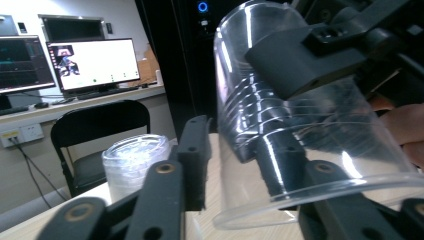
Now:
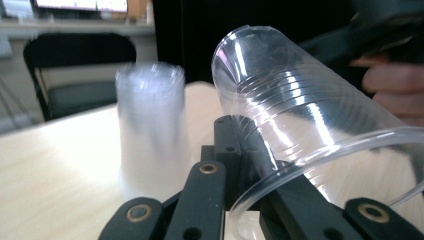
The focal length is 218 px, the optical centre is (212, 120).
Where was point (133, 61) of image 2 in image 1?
[148, 124]
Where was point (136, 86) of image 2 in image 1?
[123, 160]
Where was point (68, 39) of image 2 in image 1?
[87, 114]
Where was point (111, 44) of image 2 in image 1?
[126, 110]
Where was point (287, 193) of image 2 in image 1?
on the gripper
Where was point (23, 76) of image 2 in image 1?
[52, 154]
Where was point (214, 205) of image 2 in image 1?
on the gripper
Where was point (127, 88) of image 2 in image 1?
[114, 164]
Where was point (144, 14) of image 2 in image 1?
[154, 76]
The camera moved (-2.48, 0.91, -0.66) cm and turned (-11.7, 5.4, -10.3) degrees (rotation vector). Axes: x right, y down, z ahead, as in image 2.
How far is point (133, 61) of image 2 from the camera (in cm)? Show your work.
Match in image 1: (148, 124)
Lens distortion: small
With the camera's turn undone = (148, 124) rotated by (11.7, -5.4, 10.3) degrees = (128, 64)
Shift in x = 128 − 133 = -5 px, too small to triangulate
Depth ≈ 110.0 cm
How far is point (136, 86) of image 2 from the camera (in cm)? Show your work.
Match in image 1: (123, 160)
Lens distortion: small
With the camera's turn undone = (123, 160) rotated by (11.7, -5.4, 10.3) degrees = (97, 97)
Shift in x = 97 − 136 = -39 px
Pixels from centre = 97 − 212 = -115 px
Depth = (focal length × move right − pixels from centre × move ahead) / shift = (218 × (-2.48) − (-115) × (-0.66)) / (-39) = (-540.64 − 75.9) / (-39) = -616.54 / (-39) = 15.8 cm
